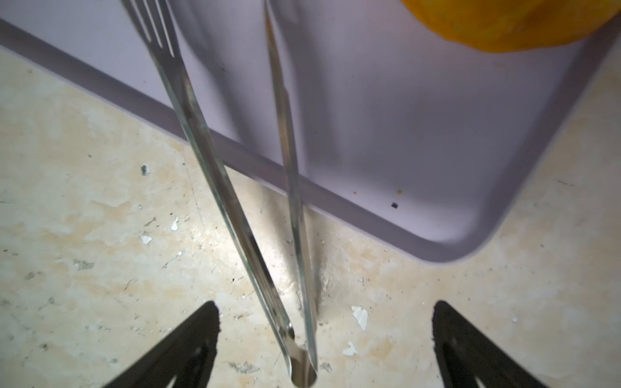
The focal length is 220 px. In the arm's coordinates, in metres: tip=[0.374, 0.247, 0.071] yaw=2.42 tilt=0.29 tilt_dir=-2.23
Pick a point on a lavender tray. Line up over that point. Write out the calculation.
Lavender tray: at (437, 134)
Going straight down, the gripper lands at: (329, 252)
Error right in the image: about 0.065 m
Error up in the image: about 0.074 m
Image right, in the arm's axes = (cos(yaw), sin(yaw)) = (cos(2.42), sin(2.42)) = (-0.751, 0.661)
Image up, in the arm's axes = (-sin(yaw), cos(yaw)) = (-0.661, -0.751)
Move = error right * image right + error up * image up = 0.065 * (-0.751, 0.661) + 0.074 * (-0.661, -0.751) = (-0.098, -0.013) m
Target = tip + move = (0.374, 0.247) + (-0.098, -0.013) = (0.276, 0.234) m
Length of the move = sqrt((-0.098)^2 + (-0.013)^2) = 0.099 m
Lined up before moving (within 0.02 m)? 0.099 >= 0.02, so no
